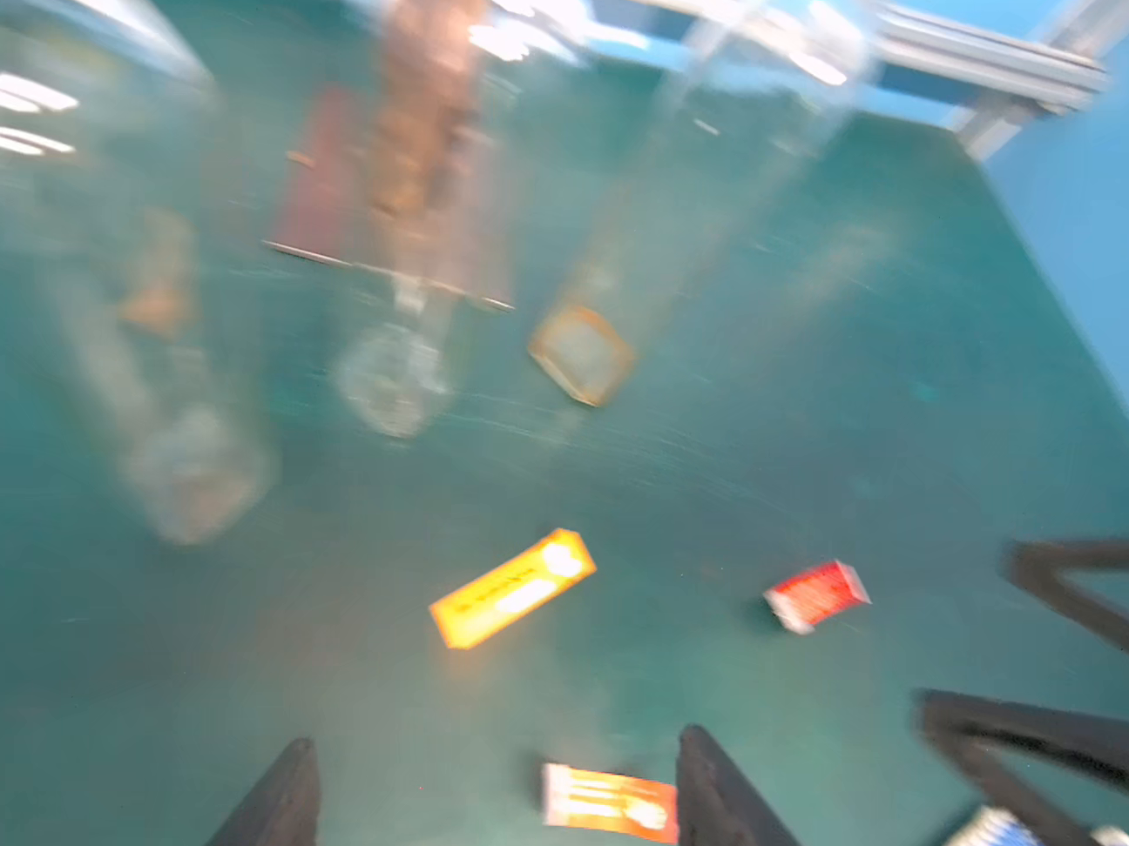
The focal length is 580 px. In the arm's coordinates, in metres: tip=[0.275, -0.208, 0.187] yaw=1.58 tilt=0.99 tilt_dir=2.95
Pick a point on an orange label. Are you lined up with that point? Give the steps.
Orange label: at (469, 614)
Spot straight below the gripper: (373, 748)
Gap right in the image ≈ 0.039 m
Gap up in the image ≈ 0.052 m
Image right, in the arm's axes = (cos(yaw), sin(yaw)) = (cos(1.58), sin(1.58)) = (-0.009, 1.000)
Image up, in the arm's axes = (-sin(yaw), cos(yaw)) = (-1.000, -0.009)
Move = gap right × image right + gap up × image up = 0.039 × (-0.009, 1.000) + 0.052 × (-1.000, -0.009) = (-0.052, 0.039) m
Goal = tip + move = (0.275, -0.208) + (-0.052, 0.039) = (0.223, -0.169) m
Distance to move = √((-0.052)² + 0.039²) = 0.065 m
Lined up (within 0.02 m)? 0.065 ≥ 0.02, so no
